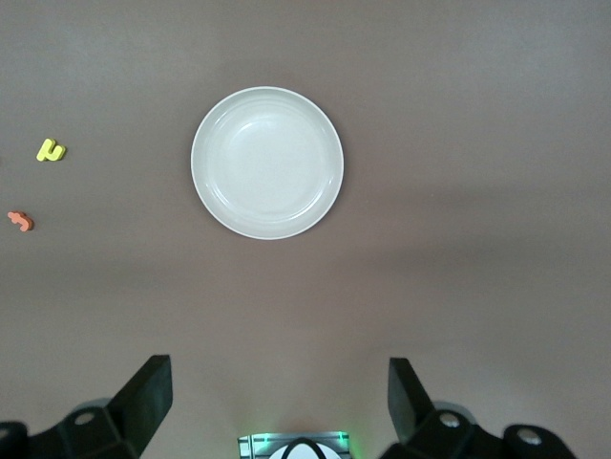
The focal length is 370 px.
> How far back from the lens is the spot at column 184, row 411?
1: 63 centimetres
2: 135 centimetres
3: 92 centimetres
4: 43 centimetres
1
> how far away is the spot at column 313, row 36 from the camera in this shot
1: 46 centimetres
2: 30 centimetres
3: 71 centimetres
4: 110 centimetres
1
> Depth check: which is nearer the camera, the spot at column 119, row 41 or the spot at column 46, row 351?
1: the spot at column 46, row 351
2: the spot at column 119, row 41
2
